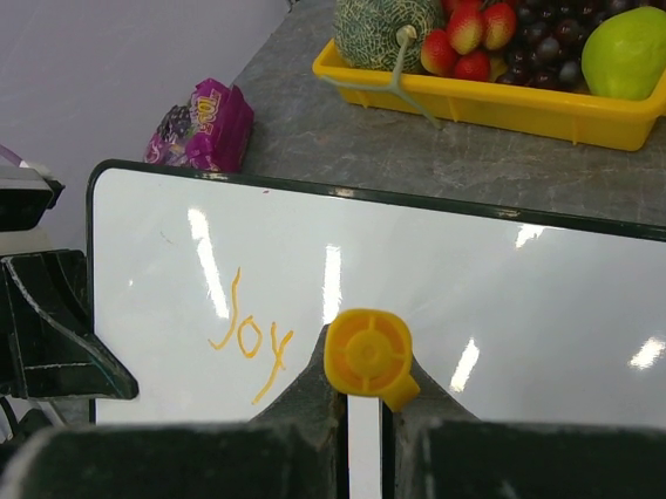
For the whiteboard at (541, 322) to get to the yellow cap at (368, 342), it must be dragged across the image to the left.
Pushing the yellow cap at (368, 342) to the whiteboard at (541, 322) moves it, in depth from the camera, farther
